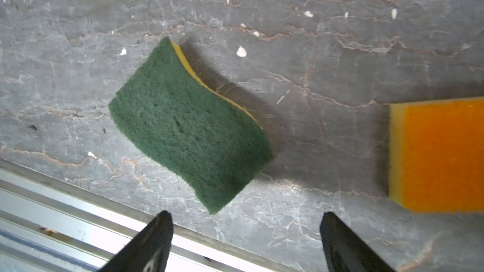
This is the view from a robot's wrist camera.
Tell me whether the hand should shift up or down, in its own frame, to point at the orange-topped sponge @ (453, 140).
To aim directly at the orange-topped sponge @ (453, 140), the end effector must shift, in its own frame, up.
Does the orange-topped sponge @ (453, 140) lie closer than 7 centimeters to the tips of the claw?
No.
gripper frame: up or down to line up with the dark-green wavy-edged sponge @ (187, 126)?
In the gripper's own frame, pointing straight at the dark-green wavy-edged sponge @ (187, 126) requires the gripper to move up.
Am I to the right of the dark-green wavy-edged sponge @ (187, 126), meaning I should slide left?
Yes.
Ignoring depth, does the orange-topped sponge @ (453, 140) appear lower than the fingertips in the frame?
No.
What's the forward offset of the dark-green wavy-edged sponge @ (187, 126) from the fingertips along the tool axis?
Ignoring sideways offset, the dark-green wavy-edged sponge @ (187, 126) is ahead of the fingertips along the gripper's axis by 5.0 centimeters.
